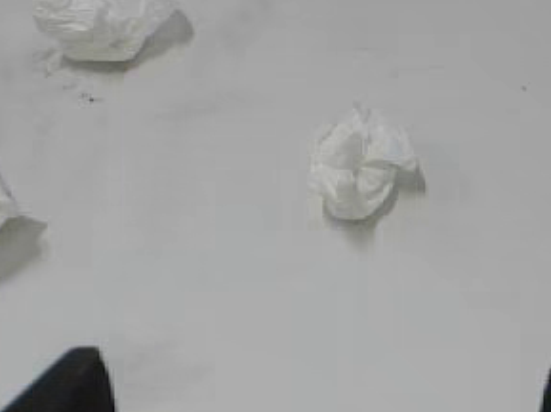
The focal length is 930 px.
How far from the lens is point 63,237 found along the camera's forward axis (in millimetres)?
437

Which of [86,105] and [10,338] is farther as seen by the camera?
[86,105]

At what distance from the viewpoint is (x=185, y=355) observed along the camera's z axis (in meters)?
0.39

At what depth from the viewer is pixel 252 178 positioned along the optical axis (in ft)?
1.48

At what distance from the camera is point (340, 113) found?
18.65 inches

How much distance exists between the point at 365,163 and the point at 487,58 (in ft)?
0.39

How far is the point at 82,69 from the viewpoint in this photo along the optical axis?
50.9 cm

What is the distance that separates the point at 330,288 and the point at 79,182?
0.14 meters

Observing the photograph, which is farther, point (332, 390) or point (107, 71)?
point (107, 71)

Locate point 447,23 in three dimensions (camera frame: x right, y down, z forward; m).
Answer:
(0.094, -0.100, 0.510)

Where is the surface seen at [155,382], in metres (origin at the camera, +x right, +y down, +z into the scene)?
(-0.049, 0.072, 0.384)

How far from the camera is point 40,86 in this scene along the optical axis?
50.3 centimetres

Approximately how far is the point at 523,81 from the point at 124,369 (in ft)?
0.81

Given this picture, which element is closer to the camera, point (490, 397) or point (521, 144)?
point (490, 397)

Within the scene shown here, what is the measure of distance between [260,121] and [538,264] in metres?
0.16

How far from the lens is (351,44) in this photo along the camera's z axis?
19.89 inches

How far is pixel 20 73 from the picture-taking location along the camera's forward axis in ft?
1.68

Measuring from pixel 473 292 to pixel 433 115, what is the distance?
10.8cm

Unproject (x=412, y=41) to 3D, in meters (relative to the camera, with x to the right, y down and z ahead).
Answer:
(0.074, -0.089, 0.504)

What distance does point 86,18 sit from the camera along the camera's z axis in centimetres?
48.2

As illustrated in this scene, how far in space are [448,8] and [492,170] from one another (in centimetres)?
12.2
